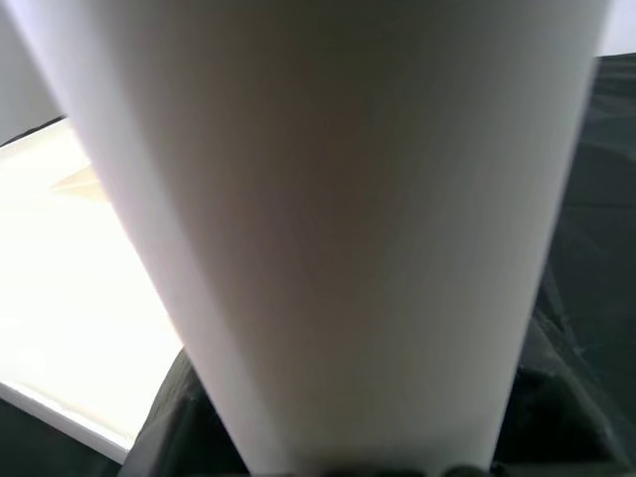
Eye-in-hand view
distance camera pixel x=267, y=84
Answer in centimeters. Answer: about 3.7 cm
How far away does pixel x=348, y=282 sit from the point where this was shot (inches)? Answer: about 1.8 in
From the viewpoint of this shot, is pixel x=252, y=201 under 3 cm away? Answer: no
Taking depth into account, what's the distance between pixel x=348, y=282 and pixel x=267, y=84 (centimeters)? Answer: about 2.3 cm
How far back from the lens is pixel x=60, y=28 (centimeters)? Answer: about 4.2 cm
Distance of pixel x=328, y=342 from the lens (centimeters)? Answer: about 5.1 cm
